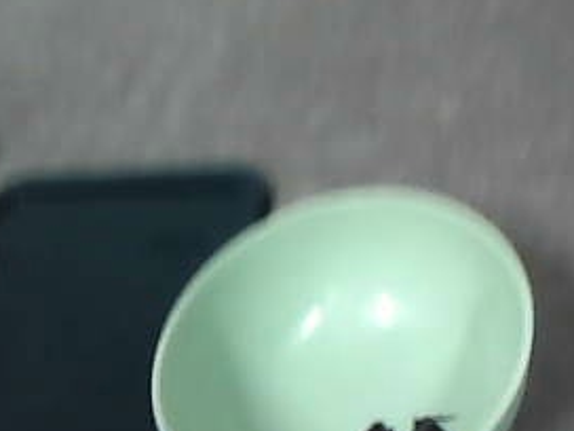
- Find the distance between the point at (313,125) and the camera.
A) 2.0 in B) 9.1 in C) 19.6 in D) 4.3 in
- C
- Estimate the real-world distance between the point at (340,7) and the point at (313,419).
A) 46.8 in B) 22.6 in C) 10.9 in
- C
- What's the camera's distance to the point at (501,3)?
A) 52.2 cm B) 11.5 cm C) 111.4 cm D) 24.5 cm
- A
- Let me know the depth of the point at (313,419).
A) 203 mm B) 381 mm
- B
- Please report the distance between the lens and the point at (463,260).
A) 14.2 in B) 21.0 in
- A
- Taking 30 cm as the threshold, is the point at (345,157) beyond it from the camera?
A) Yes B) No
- A
